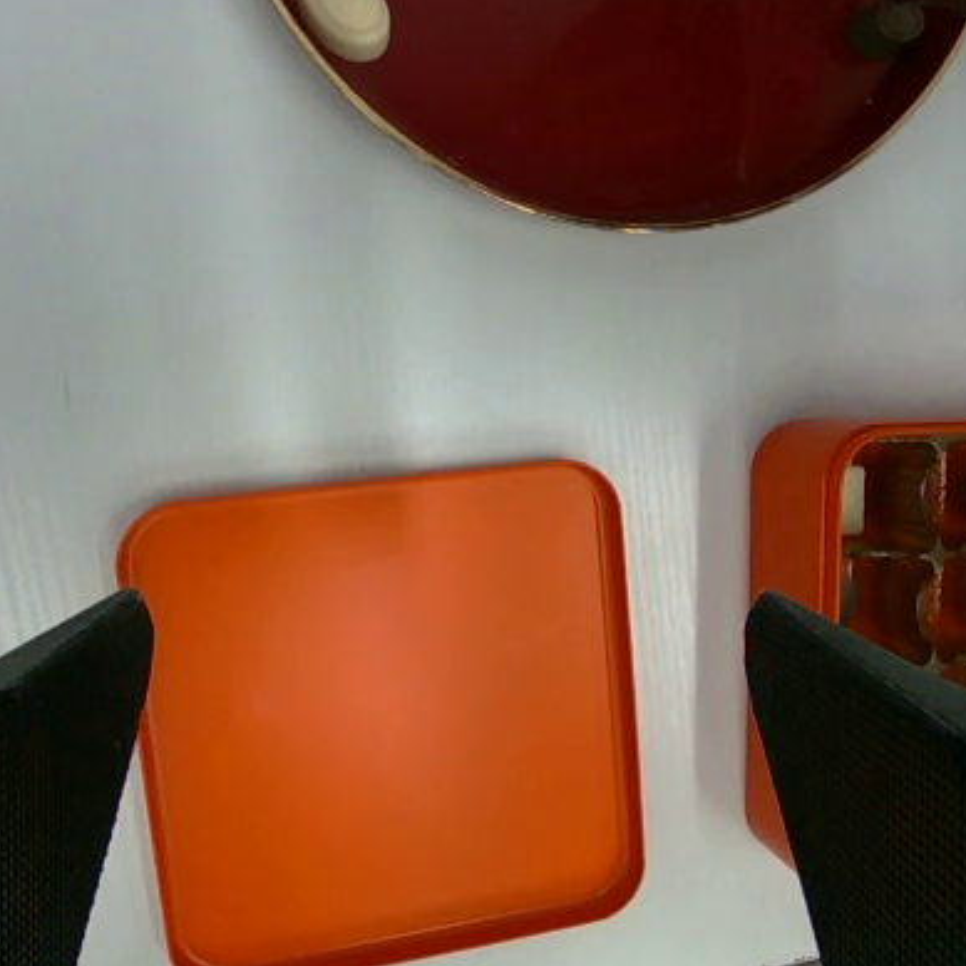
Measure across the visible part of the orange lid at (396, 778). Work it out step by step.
True span ~ 18.6 cm
Edges: (363, 484), (417, 955)
Span in pixels = sqrt((417 - 363)**2 + (955 - 484)**2) = 474 px
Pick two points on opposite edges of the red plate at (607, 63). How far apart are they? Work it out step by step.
True span ~ 23.7 cm
Edges: (319, 62), (947, 62)
Span in pixels = 947 - 319 = 628 px
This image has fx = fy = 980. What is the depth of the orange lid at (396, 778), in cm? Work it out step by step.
Distance = focal length * true span / span in pixels = 980 * 18.6 / 474 = 38.5 cm
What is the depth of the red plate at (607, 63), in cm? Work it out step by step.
Distance = focal length * true span / span in pixels = 980 * 23.7 / 628 = 37.0 cm
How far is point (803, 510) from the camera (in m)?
0.358
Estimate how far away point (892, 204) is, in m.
0.395
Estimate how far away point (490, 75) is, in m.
0.352
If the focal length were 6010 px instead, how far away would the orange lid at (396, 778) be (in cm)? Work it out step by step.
Distance = focal length * true span / span in pixels = 6010 * 18.6 / 474 = 235.8 cm
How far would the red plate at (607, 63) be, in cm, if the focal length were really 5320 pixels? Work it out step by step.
Distance = focal length * true span / span in pixels = 5320 * 23.7 / 628 = 200.8 cm
